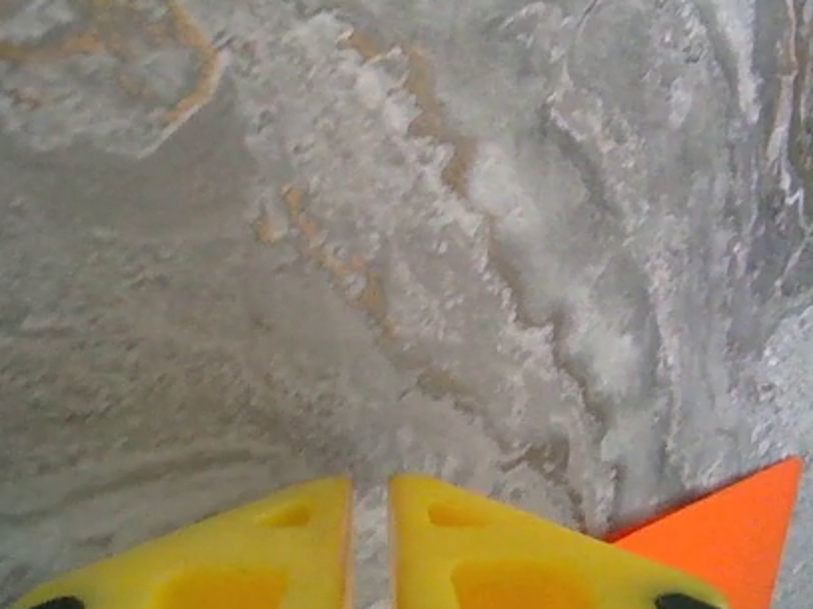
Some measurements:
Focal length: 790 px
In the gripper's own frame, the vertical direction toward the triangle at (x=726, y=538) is down.
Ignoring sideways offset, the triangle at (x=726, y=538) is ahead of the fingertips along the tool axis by 0.046 m.
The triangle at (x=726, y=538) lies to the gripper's right.
